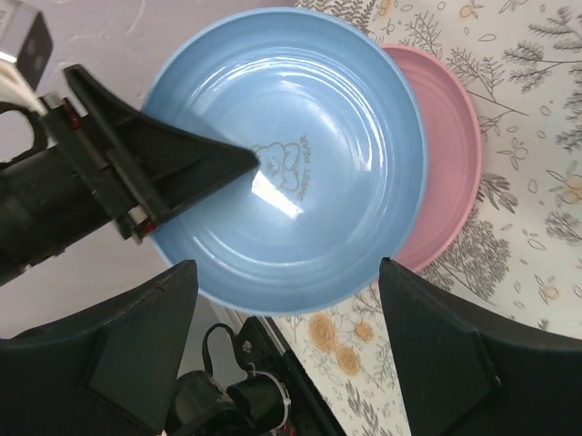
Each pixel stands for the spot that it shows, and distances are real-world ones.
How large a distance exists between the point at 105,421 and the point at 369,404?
31.5 cm

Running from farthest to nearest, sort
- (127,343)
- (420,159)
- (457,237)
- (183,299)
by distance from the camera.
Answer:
(457,237) → (420,159) → (183,299) → (127,343)

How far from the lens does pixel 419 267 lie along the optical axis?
0.948 feet

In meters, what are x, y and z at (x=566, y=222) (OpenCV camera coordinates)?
(0.174, 0.001, 0.223)

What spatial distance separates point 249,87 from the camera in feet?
0.822

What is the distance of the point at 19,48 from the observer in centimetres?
20.3

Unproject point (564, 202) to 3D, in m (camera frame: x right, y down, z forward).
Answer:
(0.173, -0.013, 0.224)

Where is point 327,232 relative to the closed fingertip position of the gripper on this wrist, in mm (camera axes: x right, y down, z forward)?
(27, -12, 100)

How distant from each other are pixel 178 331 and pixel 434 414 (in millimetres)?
83

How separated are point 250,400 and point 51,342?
1.192ft

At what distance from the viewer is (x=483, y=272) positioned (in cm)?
26.1

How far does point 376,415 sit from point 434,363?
0.934 feet

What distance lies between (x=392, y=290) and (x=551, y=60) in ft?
0.679

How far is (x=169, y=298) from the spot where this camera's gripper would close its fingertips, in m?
0.052

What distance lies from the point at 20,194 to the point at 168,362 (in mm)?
146

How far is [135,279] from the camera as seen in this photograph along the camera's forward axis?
627 millimetres

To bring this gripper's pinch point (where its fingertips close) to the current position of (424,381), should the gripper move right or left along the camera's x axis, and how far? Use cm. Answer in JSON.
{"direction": "right", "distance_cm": 3.8}

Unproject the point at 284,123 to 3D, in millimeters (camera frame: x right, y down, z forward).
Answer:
(-5, -69, 250)

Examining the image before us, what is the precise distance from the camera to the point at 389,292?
13.3 centimetres

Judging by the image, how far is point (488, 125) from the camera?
255 mm

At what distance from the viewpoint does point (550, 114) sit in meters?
0.228

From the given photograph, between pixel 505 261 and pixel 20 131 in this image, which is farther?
pixel 20 131

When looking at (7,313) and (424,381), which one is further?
(7,313)

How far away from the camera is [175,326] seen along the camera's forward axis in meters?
0.120

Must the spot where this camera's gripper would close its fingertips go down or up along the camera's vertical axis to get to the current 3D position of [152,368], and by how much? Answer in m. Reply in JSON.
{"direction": "down", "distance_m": 0.022}

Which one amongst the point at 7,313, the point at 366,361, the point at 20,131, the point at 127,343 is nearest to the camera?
the point at 127,343
